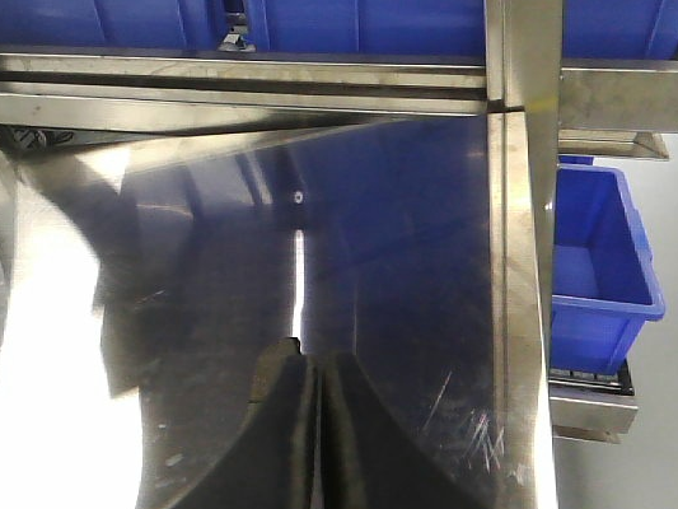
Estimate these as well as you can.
Query: Between the steel table seen at (167,278) and the spot at pixel (609,401), how much farther out is the latter? Reply in plain English.
Result: Taking the steel table seen at (167,278) as the reference, the spot at pixel (609,401) is farther away by 46.4 centimeters.
Query: Between the spot at pixel (129,26) and the spot at pixel (615,278), how much farther out is the latter? Reply in plain English.
Result: Taking the spot at pixel (129,26) as the reference, the spot at pixel (615,278) is farther away by 34.7 centimeters.
Query: Between the spot at pixel (158,416) and the spot at pixel (188,74), how much farther out is the latter? Reply in plain English.
Result: Taking the spot at pixel (158,416) as the reference, the spot at pixel (188,74) is farther away by 27.3 centimeters.
